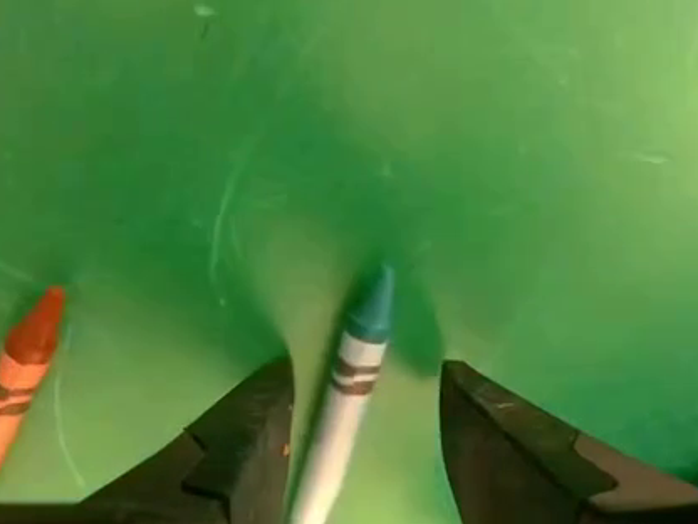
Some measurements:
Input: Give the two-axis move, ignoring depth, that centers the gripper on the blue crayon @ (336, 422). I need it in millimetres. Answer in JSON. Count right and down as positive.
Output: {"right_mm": -8, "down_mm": 4}
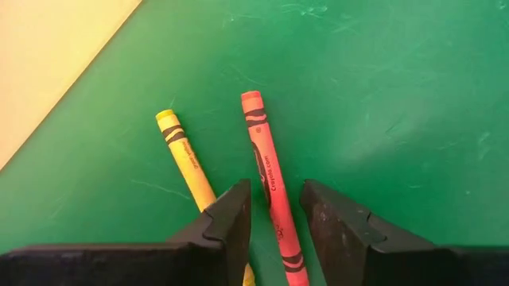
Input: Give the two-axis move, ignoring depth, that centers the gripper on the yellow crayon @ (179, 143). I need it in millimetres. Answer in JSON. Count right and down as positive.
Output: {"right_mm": -43, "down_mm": -19}
